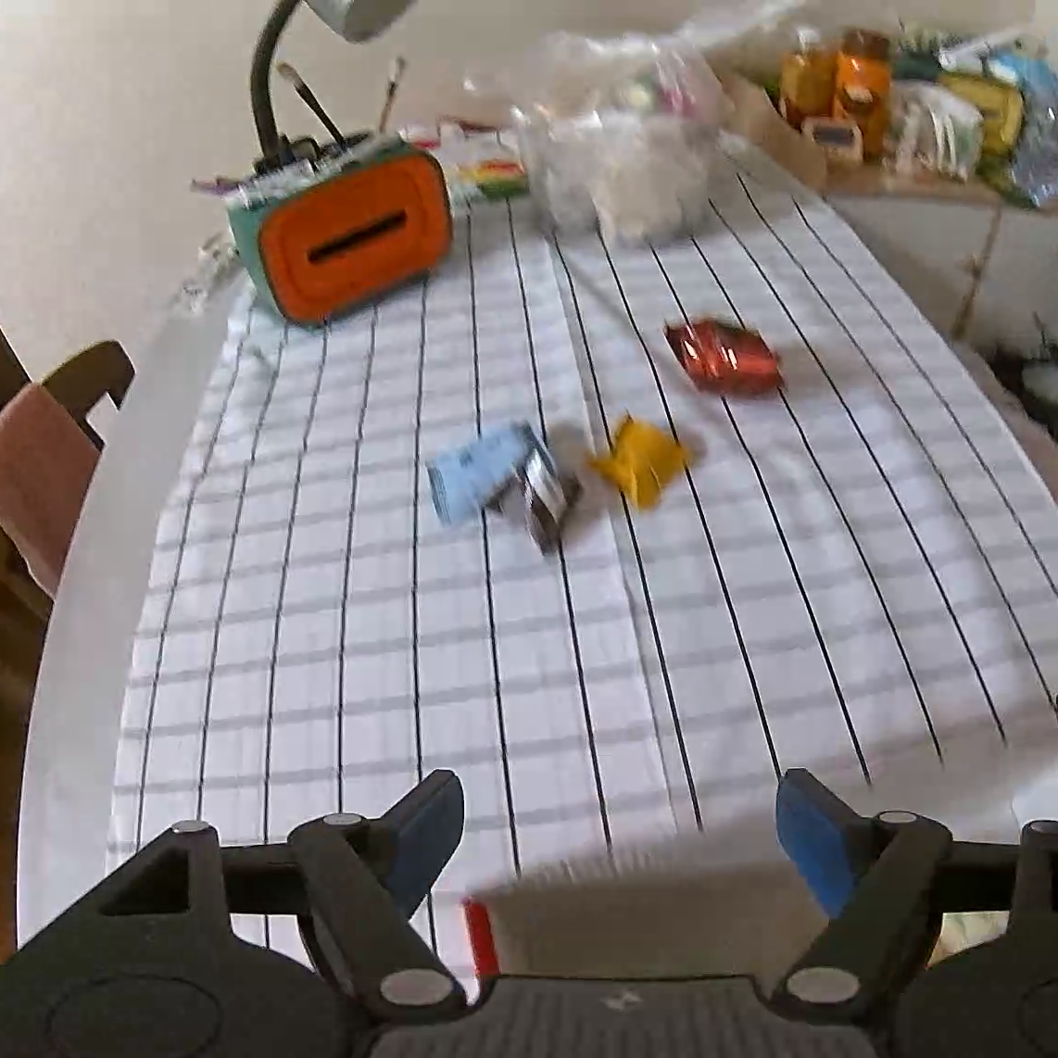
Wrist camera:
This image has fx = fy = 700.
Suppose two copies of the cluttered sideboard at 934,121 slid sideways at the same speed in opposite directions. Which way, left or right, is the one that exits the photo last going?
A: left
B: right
A
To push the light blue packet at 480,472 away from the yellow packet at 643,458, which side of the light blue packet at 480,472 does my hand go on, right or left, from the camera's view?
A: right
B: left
A
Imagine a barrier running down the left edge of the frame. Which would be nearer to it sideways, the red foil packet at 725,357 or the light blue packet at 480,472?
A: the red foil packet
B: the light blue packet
B
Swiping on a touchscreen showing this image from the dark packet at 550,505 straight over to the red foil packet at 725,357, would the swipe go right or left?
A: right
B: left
A
